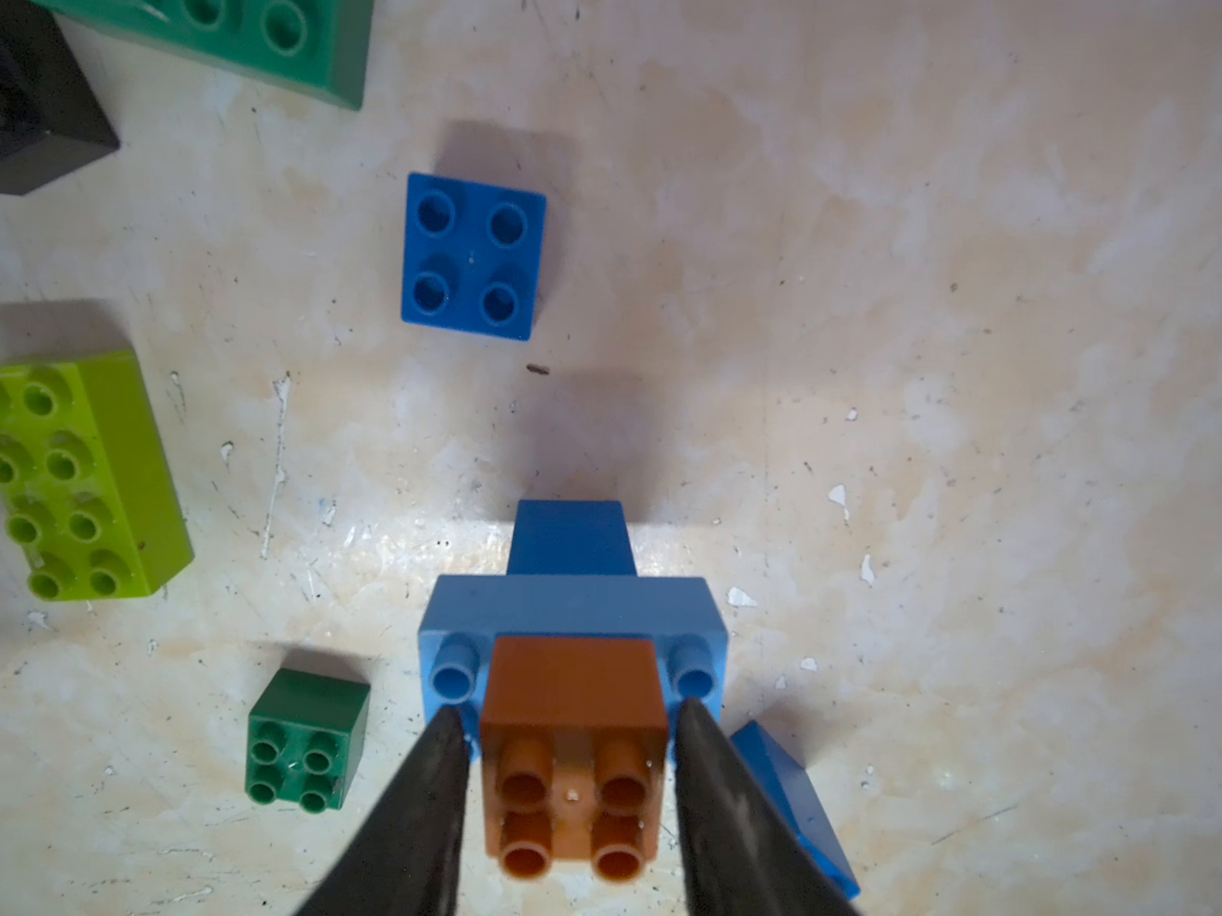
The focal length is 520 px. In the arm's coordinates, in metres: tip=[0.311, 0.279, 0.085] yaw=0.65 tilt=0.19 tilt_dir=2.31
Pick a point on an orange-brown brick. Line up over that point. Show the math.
Orange-brown brick: pixel (576, 688)
Going straight down, the gripper lands at: (570, 731)
Gap right in the image ≈ 0.001 m
Gap up in the image ≈ 0.011 m
Image right, in the arm's axes = (cos(yaw), sin(yaw)) = (cos(0.65), sin(0.65)) = (0.796, 0.605)
Image up, in the arm's axes = (-sin(yaw), cos(yaw)) = (-0.605, 0.796)
Move = gap right × image right + gap up × image up = 0.001 × (0.796, 0.605) + 0.011 × (-0.605, 0.796) = (-0.006, 0.009) m
Goal = tip + move = (0.311, 0.279) + (-0.006, 0.009) = (0.305, 0.288) m
Length of the move = √((-0.006)² + 0.009²) = 0.011 m
Lined up to begin with (within 0.02 m)? 0.011 < 0.02, so yes
